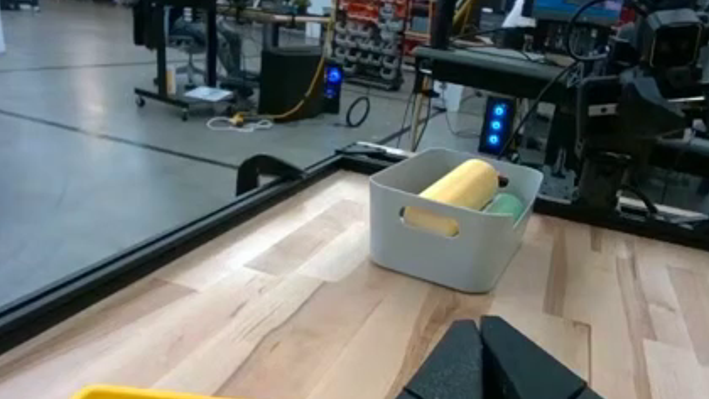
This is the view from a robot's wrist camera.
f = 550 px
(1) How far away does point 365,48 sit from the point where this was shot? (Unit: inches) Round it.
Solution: around 195 inches
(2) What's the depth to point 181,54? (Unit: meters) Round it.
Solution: around 5.58 meters
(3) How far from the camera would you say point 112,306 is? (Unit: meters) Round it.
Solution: around 0.42 meters
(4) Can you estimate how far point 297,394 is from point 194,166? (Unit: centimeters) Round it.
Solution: around 344 centimeters
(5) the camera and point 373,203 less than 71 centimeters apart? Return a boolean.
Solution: true
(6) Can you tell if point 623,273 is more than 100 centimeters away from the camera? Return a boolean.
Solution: false
